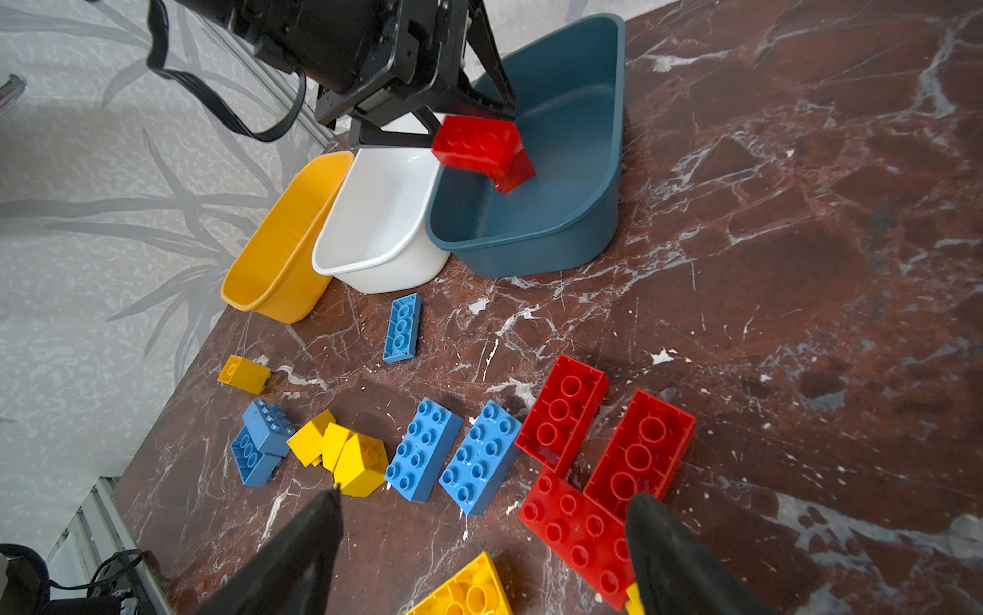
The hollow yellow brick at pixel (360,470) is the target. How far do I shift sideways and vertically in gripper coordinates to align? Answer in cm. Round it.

Left by 9 centimeters and down by 13 centimeters

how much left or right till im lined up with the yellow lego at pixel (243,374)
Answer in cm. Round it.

Left by 28 centimeters

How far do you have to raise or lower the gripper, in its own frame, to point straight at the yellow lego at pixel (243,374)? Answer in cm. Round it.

Down by 16 centimeters

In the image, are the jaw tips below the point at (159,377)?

Yes

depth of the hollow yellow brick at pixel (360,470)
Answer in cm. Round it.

Approximately 26 centimeters

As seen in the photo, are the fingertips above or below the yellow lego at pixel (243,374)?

Below

